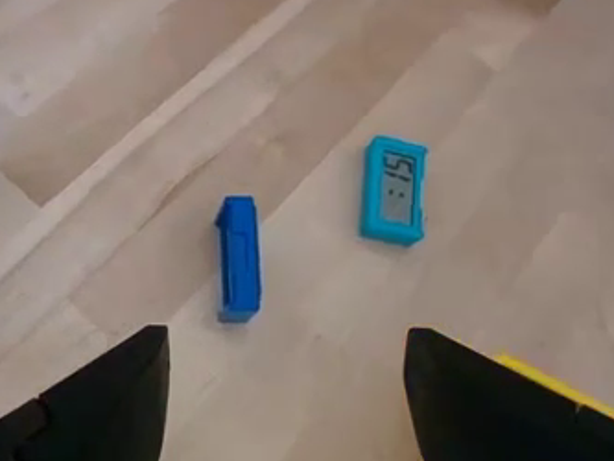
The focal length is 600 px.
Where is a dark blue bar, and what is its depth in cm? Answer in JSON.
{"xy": [238, 257], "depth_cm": 31.5}
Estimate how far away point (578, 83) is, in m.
0.436
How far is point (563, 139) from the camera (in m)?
0.419
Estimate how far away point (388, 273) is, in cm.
36.2
